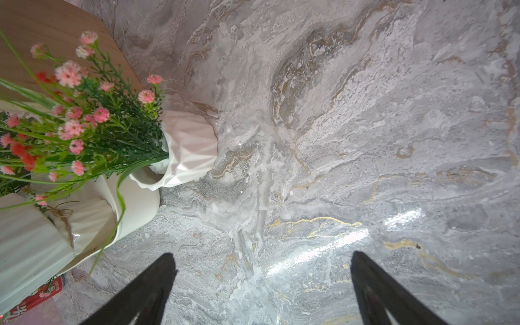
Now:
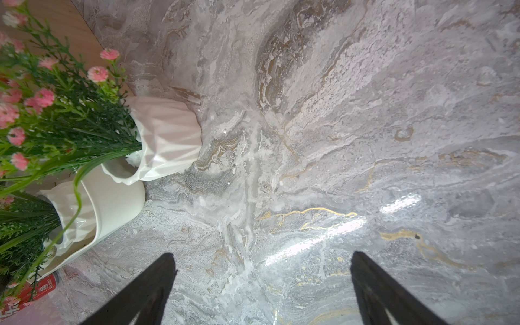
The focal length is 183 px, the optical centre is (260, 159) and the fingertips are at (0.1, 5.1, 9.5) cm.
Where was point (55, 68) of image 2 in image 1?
[110, 90]
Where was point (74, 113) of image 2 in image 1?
[118, 127]
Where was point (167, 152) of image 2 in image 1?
[189, 161]
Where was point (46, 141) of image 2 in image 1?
[94, 150]
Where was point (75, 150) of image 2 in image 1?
[117, 158]
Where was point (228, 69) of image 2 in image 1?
[246, 88]
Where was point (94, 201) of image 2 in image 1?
[117, 205]
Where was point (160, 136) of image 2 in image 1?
[184, 147]
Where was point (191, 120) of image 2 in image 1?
[209, 133]
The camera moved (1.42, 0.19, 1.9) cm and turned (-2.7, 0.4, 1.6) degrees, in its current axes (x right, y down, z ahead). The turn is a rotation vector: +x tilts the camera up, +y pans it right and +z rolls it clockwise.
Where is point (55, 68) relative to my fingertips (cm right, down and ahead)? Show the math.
Same point in image 1: (110, 90)
Lens distortion: small
Without the rotation = (110, 90) rotated by (2.7, -0.4, -1.6) degrees = (103, 84)
Shift in x = 103 - 55 = 48 px
Pixels from centre = 103 - 260 = -157 px
Depth = (focal length × move right - pixels from centre × move ahead) / shift = (183 × 1.42 - (-157) × 1.9) / 48 = (259.86 - (-298.3)) / 48 = 558.16 / 48 = 11.6 cm
Right of the camera ≈ -13.1 cm
Down from the camera ≈ -5.4 cm
From the fingertips = (right, down, depth) - fingertips = (-13.1, -5.4, 11.6) - (0.1, 5.1, 9.5) = (-13.2, -10.5, 2.1) cm
Between the fingers? no
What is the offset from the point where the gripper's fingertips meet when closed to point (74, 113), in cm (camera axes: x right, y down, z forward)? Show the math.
Same point in image 1: (118, 127)
Lens distortion: small
Without the rotation = (118, 127) rotated by (2.7, -0.4, -1.6) degrees = (114, 122)
Shift in x = 114 - 74 = 40 px
Pixels from centre = 114 - 260 = -146 px
Depth = (focal length × move right - pixels from centre × move ahead) / shift = (183 × 1.42 - (-146) × 1.9) / 40 = (259.86 - (-277.4)) / 40 = 537.26 / 40 = 13.4 cm
Right of the camera ≈ -13.7 cm
Down from the camera ≈ -3.1 cm
From the fingertips = (right, down, depth) - fingertips = (-13.7, -3.1, 13.4) - (0.1, 5.1, 9.5) = (-13.8, -8.2, 3.9) cm
Between the fingers? no
